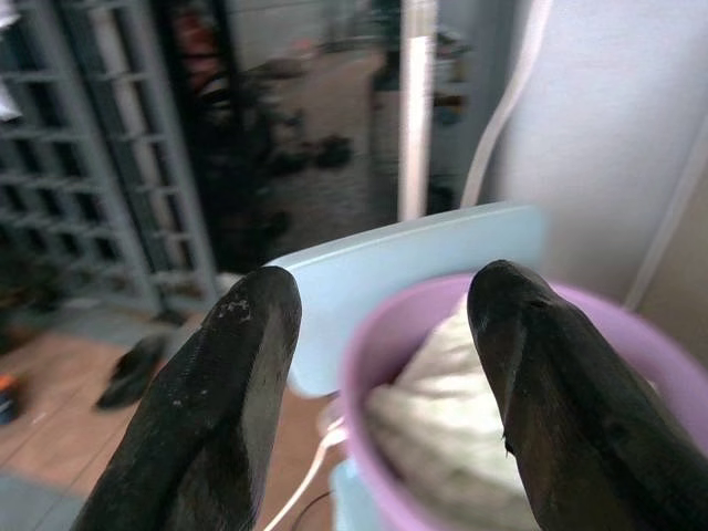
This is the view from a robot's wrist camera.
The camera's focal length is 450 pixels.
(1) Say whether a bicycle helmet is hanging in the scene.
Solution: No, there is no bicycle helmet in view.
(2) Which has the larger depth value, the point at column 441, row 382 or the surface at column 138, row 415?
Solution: The point at column 441, row 382.
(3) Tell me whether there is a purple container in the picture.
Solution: Yes, there is.
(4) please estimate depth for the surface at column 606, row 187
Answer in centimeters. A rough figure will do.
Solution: 86 centimetres or so.
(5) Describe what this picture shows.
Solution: Two dark gripper fingers reach toward a round purple container with whitish fabric-like material inside, in front of a light blue chair-like back, with a tiled floor, a dark shoe and a grey metal grille gate to the left.
